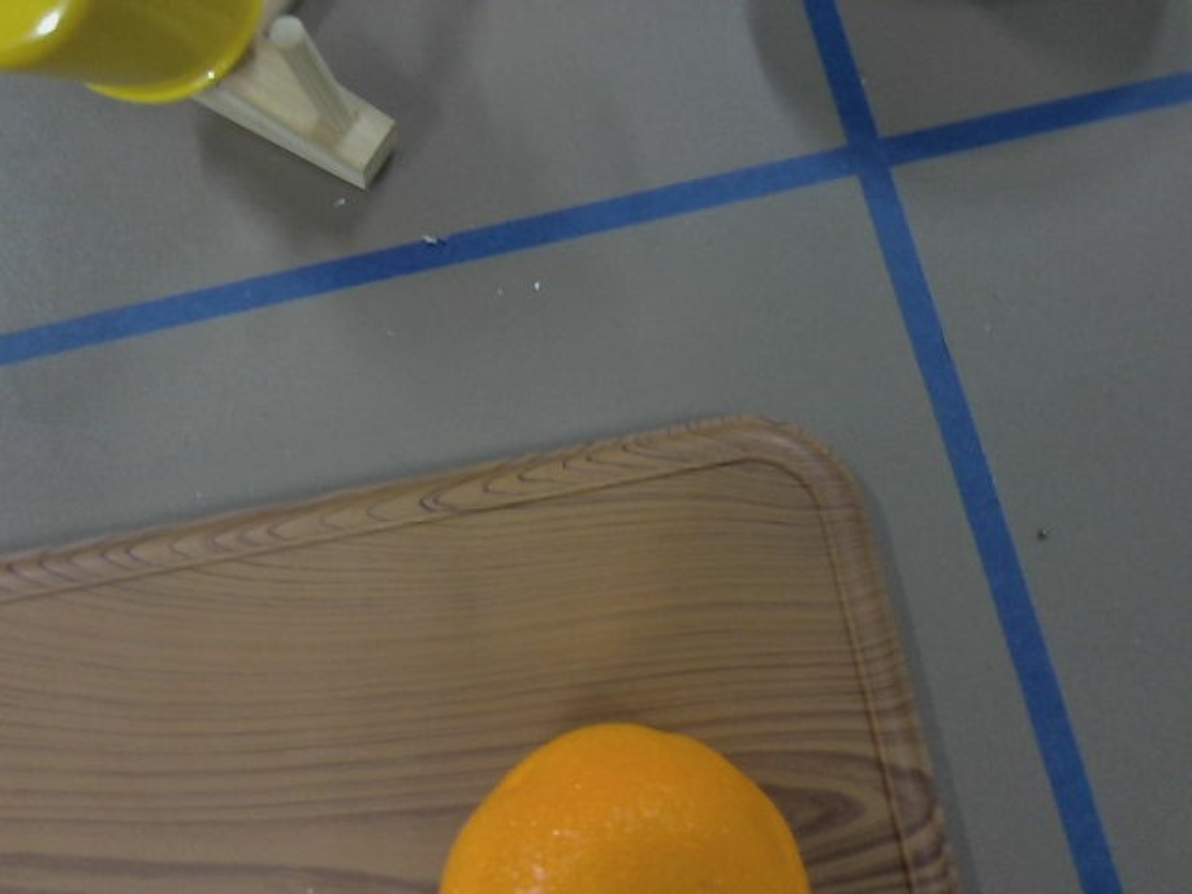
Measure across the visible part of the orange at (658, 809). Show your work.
Physical size ≈ 6.3 cm
Opposite edges: (477, 809), (775, 809)
Apparent size = 775 − 477 = 298 px
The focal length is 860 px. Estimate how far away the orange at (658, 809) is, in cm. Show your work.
Distance = focal length × physical size / apparent size = 860 × 6.3 / 298 = 18.2 cm
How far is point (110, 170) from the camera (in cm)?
27.1
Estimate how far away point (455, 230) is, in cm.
26.4
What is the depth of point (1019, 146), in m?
0.265
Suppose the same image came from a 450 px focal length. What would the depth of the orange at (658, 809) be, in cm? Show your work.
Distance = focal length × physical size / apparent size = 450 × 6.3 / 298 = 9.5 cm
